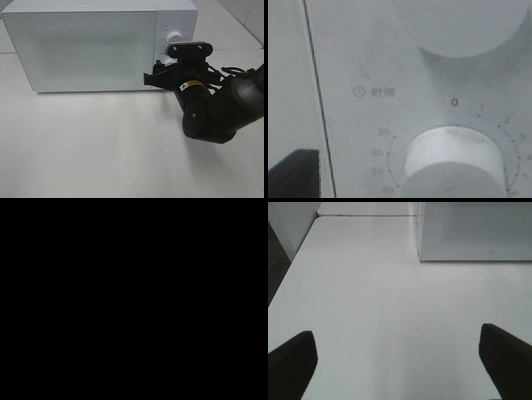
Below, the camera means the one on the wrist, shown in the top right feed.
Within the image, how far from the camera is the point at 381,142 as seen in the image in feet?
0.53

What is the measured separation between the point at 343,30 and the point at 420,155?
48 mm

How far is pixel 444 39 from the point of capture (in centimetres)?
11.8

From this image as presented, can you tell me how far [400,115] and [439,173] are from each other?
25mm

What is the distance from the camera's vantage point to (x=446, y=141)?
14.9cm

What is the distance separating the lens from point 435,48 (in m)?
0.12

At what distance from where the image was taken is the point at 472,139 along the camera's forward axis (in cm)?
15.0

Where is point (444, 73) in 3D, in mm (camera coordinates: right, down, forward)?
(15, -8, 143)

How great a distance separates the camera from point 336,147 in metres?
0.17

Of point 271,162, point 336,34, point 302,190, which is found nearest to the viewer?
point 302,190

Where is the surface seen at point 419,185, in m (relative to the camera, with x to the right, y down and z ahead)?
(0.007, 0.028, 0.149)

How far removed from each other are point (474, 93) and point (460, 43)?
32 millimetres

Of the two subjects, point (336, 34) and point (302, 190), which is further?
point (336, 34)

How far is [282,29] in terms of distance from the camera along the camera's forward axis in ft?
0.47

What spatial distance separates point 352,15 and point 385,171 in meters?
0.06

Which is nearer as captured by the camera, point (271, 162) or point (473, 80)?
point (473, 80)

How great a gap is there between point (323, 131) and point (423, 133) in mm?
36

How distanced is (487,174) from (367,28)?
61mm

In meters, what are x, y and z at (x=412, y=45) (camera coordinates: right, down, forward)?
(0.004, -0.017, 0.139)

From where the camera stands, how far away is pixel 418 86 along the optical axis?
0.483 feet

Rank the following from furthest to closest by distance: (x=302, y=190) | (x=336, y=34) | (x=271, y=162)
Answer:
(x=271, y=162) → (x=336, y=34) → (x=302, y=190)

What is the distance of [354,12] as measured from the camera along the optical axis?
13.6cm
